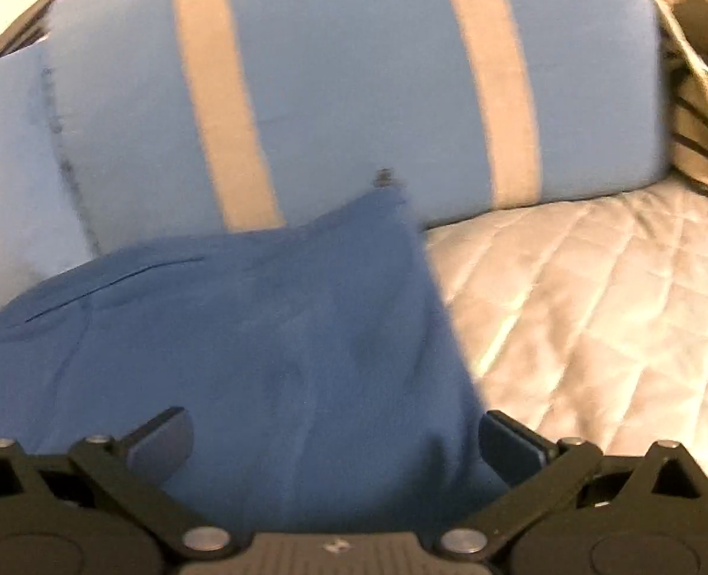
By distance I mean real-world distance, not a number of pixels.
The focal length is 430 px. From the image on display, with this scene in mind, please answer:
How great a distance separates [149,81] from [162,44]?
3.2cm

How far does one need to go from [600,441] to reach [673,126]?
0.319 meters

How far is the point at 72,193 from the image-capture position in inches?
13.97

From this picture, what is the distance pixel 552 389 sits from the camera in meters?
0.202

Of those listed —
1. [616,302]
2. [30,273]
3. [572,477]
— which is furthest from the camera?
[30,273]

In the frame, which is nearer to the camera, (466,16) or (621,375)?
(621,375)

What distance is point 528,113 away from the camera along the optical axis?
30.6cm

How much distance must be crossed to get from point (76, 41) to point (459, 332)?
14.76 inches

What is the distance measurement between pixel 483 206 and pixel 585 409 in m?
0.202

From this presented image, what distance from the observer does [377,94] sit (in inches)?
11.90

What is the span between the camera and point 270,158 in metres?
0.326

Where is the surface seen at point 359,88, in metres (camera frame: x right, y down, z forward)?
(0.005, -0.144, 0.300)

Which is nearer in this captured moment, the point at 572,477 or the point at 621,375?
the point at 572,477

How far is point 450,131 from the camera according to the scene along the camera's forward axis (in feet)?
1.034

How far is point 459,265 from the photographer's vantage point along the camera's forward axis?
0.880ft

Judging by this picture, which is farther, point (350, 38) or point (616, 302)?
point (350, 38)

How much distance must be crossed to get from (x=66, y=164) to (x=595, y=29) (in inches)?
18.39

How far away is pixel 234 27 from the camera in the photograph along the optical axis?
277mm

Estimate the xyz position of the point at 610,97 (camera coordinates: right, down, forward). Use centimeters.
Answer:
(21.2, -15.9, 29.6)

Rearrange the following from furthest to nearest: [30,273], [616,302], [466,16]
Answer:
1. [30,273]
2. [466,16]
3. [616,302]

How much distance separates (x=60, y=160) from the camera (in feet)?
1.085

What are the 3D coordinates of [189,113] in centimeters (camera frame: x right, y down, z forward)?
(-12.5, -13.5, 30.6)

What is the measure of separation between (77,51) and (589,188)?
44.9 cm
